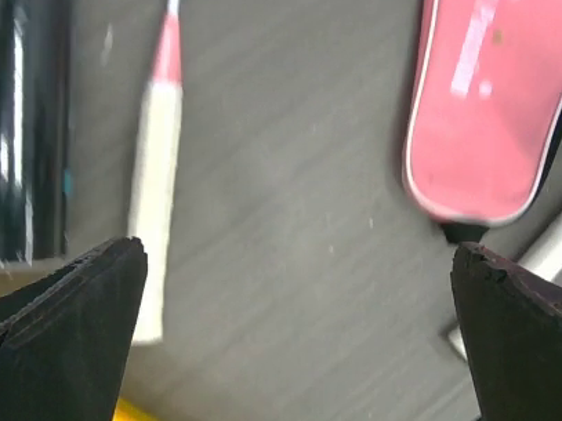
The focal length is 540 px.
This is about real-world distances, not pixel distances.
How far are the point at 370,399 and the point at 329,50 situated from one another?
10.00 inches

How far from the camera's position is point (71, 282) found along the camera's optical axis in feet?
0.365

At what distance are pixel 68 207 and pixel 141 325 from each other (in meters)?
0.089

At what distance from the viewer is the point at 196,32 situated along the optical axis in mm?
363

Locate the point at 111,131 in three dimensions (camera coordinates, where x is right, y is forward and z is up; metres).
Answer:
(-0.111, 0.358, 0.052)

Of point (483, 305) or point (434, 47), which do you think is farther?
point (434, 47)

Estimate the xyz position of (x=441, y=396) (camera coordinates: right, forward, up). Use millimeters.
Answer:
(121, 407, -140)

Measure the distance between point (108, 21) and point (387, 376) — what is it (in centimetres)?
31.4

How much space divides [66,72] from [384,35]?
0.215 metres

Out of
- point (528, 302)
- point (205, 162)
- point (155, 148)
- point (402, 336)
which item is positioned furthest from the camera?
point (402, 336)

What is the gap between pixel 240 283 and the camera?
0.379 metres

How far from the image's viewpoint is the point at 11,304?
9.9 cm

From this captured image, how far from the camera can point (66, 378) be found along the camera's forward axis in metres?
0.104

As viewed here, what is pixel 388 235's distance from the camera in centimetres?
39.4

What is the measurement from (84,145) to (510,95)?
0.299 metres

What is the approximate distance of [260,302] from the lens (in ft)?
1.252

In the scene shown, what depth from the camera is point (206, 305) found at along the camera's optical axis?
37.6 centimetres

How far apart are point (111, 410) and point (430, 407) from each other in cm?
33.1

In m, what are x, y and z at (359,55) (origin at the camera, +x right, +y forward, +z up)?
(0.057, 0.382, 0.111)

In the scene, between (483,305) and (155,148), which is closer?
(483,305)

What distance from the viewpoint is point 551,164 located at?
0.388m

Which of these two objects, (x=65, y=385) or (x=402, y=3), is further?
(x=402, y=3)

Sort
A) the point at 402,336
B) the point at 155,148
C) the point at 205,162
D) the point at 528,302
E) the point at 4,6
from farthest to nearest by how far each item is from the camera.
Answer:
the point at 402,336
the point at 205,162
the point at 155,148
the point at 4,6
the point at 528,302
